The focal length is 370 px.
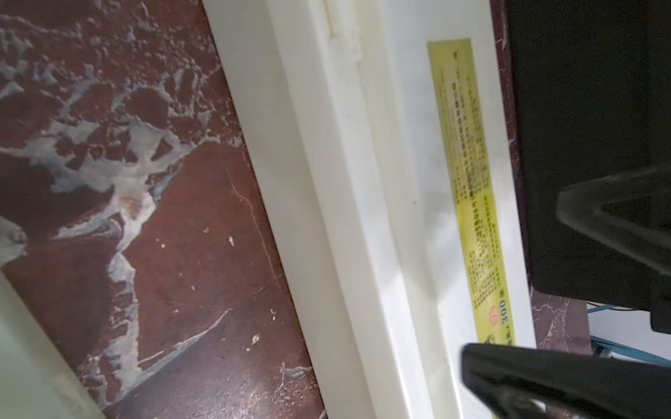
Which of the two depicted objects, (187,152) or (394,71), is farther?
(187,152)

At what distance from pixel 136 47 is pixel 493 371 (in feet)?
0.59

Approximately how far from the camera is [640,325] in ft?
1.70

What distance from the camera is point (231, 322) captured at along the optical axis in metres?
0.18

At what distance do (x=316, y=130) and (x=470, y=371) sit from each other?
89 millimetres

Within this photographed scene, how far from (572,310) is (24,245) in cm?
54.3

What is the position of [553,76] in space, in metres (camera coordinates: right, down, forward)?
(0.187, -0.105, 0.336)

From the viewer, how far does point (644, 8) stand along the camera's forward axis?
275mm

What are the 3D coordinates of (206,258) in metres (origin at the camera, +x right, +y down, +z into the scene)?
(-0.063, 0.023, 0.179)

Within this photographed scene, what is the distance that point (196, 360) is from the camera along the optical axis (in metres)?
0.17

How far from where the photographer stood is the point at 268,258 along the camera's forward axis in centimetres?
20.0

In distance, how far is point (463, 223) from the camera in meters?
0.15

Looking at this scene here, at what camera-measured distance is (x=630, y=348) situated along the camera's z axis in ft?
1.77

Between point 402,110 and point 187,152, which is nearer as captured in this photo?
point 402,110

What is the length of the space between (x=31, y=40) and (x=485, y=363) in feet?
0.62

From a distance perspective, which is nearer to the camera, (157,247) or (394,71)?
(394,71)

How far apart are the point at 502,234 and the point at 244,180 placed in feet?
0.42

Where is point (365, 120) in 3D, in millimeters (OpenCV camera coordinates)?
(10, -27, 127)

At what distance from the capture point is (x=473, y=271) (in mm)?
151

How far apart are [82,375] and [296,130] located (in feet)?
0.42

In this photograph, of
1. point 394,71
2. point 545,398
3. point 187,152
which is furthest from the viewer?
point 187,152

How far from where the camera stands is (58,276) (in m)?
0.14

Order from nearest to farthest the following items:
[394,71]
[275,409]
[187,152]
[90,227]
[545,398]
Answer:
[545,398], [394,71], [90,227], [187,152], [275,409]
